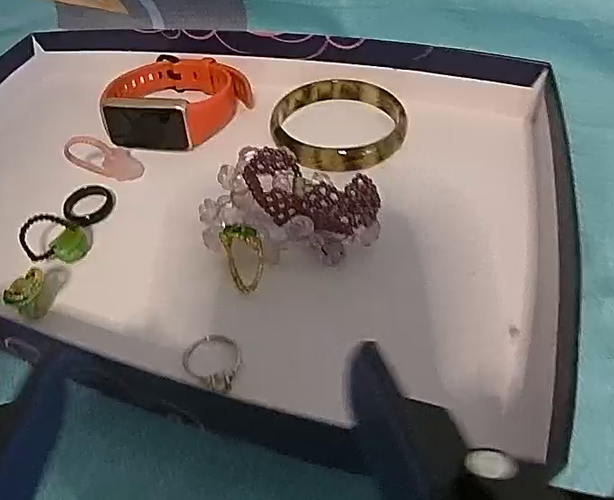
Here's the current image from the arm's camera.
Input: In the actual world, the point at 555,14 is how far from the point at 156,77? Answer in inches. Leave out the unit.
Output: 9.1
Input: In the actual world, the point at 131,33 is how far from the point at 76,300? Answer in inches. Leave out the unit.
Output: 6.5
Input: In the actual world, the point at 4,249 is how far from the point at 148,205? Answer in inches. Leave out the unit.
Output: 2.6
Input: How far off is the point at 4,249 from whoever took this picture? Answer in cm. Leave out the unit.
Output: 20.7
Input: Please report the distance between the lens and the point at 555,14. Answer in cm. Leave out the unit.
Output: 27.8
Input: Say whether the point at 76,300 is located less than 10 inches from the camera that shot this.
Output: Yes.
